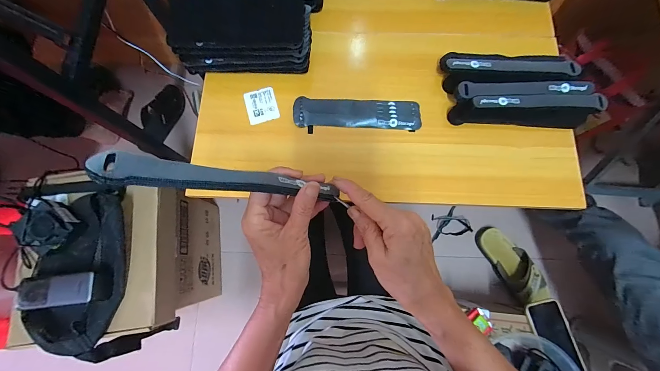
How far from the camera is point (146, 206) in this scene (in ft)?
1.868

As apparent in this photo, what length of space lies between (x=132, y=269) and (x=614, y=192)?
141.3 centimetres

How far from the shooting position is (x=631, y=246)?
0.569 meters

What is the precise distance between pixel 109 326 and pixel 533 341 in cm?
88.8

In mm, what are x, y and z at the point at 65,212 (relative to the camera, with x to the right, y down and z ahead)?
(-499, 51, 531)

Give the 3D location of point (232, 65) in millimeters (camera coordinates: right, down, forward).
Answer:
(-160, -197, 462)

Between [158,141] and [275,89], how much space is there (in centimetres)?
71.6

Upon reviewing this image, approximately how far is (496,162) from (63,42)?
2.457 ft

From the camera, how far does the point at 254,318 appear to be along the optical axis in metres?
0.260

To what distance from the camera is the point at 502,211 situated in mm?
876

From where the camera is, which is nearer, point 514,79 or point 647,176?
point 514,79

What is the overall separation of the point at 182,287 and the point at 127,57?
881 millimetres

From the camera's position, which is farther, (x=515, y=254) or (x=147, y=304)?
(x=515, y=254)

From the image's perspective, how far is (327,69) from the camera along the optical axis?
46.4cm

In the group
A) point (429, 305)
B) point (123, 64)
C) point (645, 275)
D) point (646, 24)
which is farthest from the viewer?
point (123, 64)

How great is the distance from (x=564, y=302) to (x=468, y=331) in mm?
850

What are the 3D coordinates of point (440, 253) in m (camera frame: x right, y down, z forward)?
(0.349, 0.215, 0.888)

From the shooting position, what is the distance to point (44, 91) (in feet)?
1.562

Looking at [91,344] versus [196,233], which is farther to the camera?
[196,233]

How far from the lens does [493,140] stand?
1.411ft

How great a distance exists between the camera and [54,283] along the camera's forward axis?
1.609 ft

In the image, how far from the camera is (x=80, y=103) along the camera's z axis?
526mm

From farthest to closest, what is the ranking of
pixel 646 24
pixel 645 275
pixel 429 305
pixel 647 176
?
1. pixel 647 176
2. pixel 646 24
3. pixel 645 275
4. pixel 429 305
